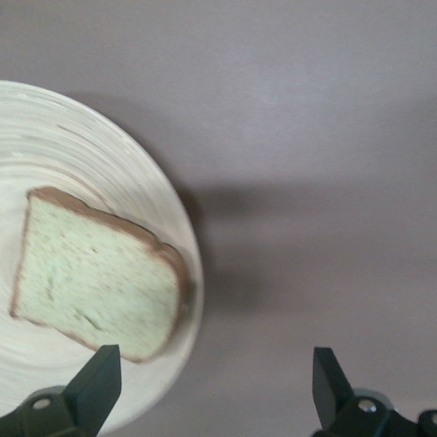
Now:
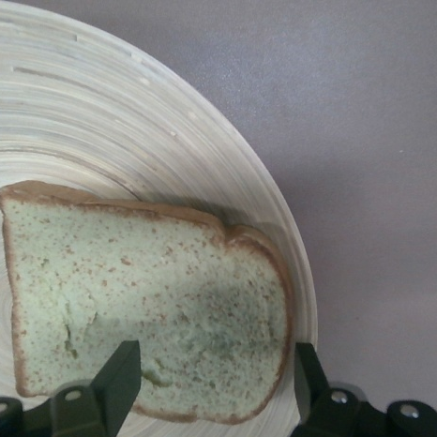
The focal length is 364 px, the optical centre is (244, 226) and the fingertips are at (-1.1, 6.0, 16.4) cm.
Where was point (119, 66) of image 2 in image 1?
[115, 140]
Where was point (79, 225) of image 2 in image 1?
[72, 222]
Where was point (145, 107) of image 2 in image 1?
[126, 164]
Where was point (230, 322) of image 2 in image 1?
[146, 300]
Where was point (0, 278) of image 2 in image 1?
[16, 240]
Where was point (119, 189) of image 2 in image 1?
[101, 203]
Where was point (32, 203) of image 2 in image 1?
[47, 202]
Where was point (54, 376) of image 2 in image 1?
[35, 309]
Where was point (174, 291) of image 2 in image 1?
[118, 273]
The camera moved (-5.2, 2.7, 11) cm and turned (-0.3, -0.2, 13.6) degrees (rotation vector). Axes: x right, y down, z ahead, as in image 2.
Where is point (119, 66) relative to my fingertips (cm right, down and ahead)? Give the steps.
In image 1: (115, 140)
Lens distortion: small
Corrected for the turn = (115, 140) rotated by (0.3, 0.2, -13.6) degrees = (99, 171)
Disparity in y = 171 - 66 = 105 px
Pixels from centre = 171 - 226 = -55 px
Depth = (focal length * move down - pixels from centre * move ahead) / disparity = (364 * 2.7 - (-55) * 11) / 105 = (982.8 - (-605)) / 105 = 1587.8 / 105 = 15.1 cm
Right of the camera = (x - centre x) * depth / focal length = (119 - 244) * 15.1 / 364 = -5.2 cm
Down from the camera = (y - centre y) * depth / focal length = (66 - 226) * 15.1 / 364 = -6.6 cm
Offset = (right, down, depth) - fingertips = (-5.2, -6.6, 15.1) - (-1.1, 6.0, 16.4) = (-4.1, -12.6, -1.3) cm
Between the fingers? no
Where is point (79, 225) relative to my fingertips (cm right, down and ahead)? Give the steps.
In image 1: (72, 222)
Lens distortion: small
Corrected for the turn = (72, 222) rotated by (0.3, 0.2, -13.6) degrees = (77, 260)
Disparity in y = 260 - 225 = 35 px
Pixels from centre = 260 - 226 = 34 px
Depth = (focal length * move down - pixels from centre * move ahead) / disparity = (364 * 2.7 - 34 * 11) / 35 = (982.8 - 374) / 35 = 608.8 / 35 = 17.4 cm
Right of the camera = (x - centre x) * depth / focal length = (79 - 244) * 17.4 / 364 = -7.9 cm
Down from the camera = (y - centre y) * depth / focal length = (225 - 226) * 17.4 / 364 = 0.0 cm
Offset = (right, down, depth) - fingertips = (-7.9, 0.0, 17.4) - (-1.1, 6.0, 16.4) = (-6.8, -6.0, 1.0) cm
Between the fingers? no
